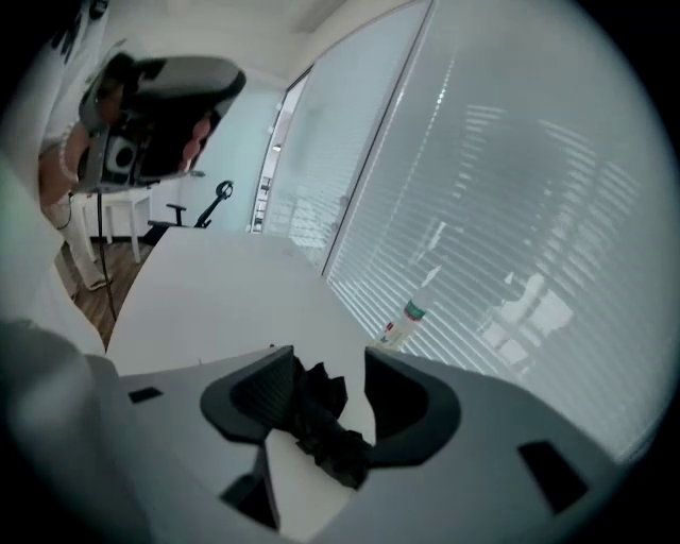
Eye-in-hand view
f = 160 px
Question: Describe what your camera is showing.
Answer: A gripper's jaws are around a crumpled black item over a white table beside a glass wall, with a person holding a dark device on the left and an office chair in the background.

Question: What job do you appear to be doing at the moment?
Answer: You seem to be picking up or handling a crumpled black item at a white table.

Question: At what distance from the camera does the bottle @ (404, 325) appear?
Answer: About 12.3 inches

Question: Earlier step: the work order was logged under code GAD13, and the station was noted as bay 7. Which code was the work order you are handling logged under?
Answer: GAD13

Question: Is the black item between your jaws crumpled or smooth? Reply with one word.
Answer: Crumpled

